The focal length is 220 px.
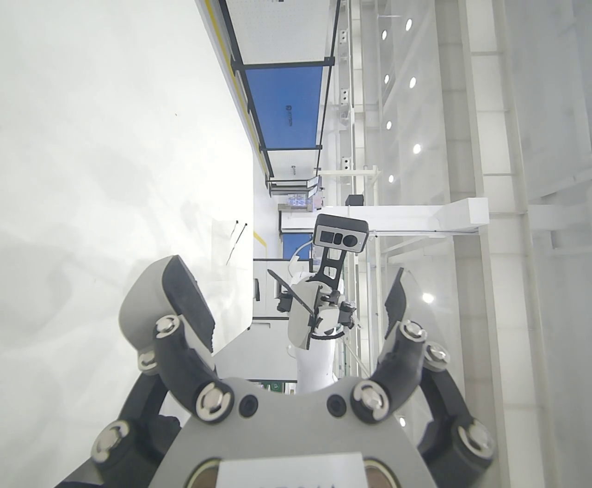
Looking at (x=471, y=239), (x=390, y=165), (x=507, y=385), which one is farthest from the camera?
(x=390, y=165)

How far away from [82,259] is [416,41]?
5.501 meters

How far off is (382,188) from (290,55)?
327.5 centimetres

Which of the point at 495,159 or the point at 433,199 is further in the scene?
the point at 433,199

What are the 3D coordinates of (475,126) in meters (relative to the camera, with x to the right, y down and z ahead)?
(2.505, -1.806, 2.808)

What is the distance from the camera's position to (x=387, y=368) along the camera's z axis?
67 millimetres

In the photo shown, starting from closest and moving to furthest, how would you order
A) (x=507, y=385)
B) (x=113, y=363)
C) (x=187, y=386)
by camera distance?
(x=187, y=386) < (x=113, y=363) < (x=507, y=385)

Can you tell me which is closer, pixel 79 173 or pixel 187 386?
pixel 187 386

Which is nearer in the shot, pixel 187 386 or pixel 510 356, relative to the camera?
pixel 187 386

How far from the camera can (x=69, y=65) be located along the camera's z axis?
14.4 centimetres

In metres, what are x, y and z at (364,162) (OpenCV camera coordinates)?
(1.595, -2.091, 4.602)

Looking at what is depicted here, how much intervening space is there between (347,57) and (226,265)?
18.214 feet

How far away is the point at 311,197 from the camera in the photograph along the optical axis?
13.642 ft

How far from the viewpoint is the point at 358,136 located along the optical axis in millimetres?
4637

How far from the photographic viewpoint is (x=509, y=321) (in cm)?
240.2

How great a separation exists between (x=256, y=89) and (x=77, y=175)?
2.757 m

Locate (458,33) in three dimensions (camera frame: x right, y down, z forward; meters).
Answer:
(2.519, -3.415, 3.013)

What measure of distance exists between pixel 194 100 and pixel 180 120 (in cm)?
6.3

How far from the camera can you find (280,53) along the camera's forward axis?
1951 millimetres

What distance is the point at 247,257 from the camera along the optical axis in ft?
2.144

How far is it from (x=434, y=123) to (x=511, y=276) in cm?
252.9

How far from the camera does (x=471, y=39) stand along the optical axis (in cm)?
272.9

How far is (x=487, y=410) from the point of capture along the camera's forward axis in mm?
2525
